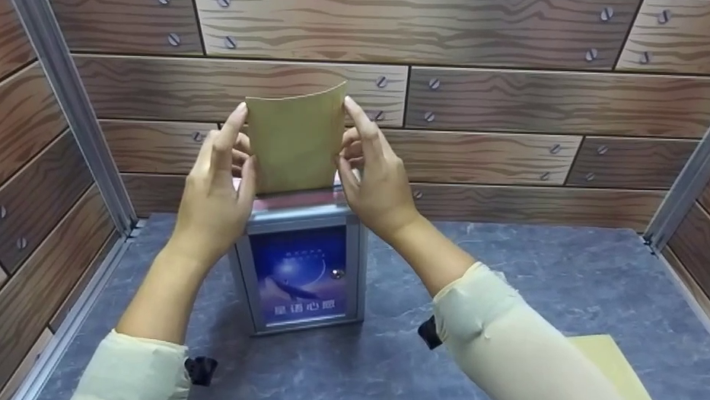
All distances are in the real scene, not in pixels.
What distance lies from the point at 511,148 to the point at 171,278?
65.9 centimetres

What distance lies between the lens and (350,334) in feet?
2.327

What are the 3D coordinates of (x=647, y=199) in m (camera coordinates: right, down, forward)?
(0.637, -0.002, 0.887)

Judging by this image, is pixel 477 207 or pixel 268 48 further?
pixel 477 207

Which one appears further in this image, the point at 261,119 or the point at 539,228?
the point at 539,228

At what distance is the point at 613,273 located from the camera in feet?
2.705

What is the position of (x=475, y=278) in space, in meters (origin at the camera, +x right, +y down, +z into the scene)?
(0.127, 0.082, 0.433)

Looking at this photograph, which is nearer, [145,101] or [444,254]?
[444,254]

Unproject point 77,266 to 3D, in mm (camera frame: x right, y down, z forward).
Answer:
(-536, 129, 811)

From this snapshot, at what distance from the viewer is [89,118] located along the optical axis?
77.9 centimetres

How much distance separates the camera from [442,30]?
676 mm

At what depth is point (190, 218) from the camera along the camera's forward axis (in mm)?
433

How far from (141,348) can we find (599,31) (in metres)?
0.782

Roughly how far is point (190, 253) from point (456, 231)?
2.042 ft

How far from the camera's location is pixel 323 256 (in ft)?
1.986

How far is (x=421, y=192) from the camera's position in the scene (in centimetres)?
89.0

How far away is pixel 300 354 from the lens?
0.677m

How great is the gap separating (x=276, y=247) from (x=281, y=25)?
1.196 ft

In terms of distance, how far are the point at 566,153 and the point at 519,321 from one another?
53.8cm

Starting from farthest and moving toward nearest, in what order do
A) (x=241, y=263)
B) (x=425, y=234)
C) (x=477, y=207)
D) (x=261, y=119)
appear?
(x=477, y=207) > (x=241, y=263) > (x=425, y=234) > (x=261, y=119)

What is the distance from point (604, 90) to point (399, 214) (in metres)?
0.522

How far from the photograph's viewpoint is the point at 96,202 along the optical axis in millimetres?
864

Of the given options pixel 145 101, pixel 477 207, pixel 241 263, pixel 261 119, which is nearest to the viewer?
pixel 261 119
